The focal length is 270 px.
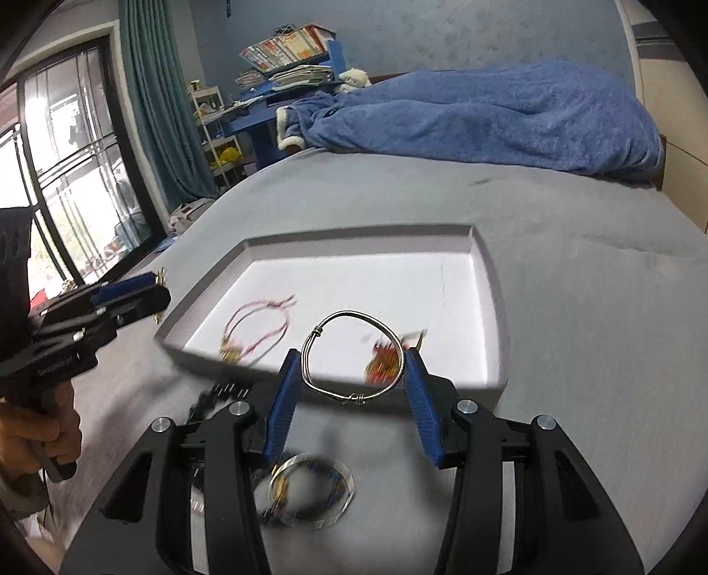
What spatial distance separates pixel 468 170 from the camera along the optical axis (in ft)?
1.82

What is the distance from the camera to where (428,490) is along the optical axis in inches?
4.60

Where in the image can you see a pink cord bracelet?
[261, 327]

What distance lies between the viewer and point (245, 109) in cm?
128.2

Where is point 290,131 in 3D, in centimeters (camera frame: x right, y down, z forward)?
(-22.7, -59.6, 87.8)

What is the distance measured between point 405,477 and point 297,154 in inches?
36.72

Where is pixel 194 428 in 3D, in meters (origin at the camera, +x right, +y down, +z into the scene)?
(-0.051, 0.045, 0.070)

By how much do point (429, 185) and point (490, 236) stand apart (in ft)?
0.76

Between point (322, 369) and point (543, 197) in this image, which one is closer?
point (322, 369)

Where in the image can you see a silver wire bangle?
(350, 315)

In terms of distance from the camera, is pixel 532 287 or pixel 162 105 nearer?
pixel 532 287

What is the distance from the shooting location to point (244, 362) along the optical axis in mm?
218

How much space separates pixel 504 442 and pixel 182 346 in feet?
0.94

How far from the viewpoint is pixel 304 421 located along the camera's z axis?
0.17 metres

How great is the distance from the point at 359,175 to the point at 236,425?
0.65 m

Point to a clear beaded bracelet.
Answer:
[310,487]

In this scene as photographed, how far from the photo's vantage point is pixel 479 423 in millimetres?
65

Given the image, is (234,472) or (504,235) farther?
(504,235)

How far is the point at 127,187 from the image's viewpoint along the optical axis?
144.5 cm

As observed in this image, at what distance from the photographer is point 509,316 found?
20.5 cm
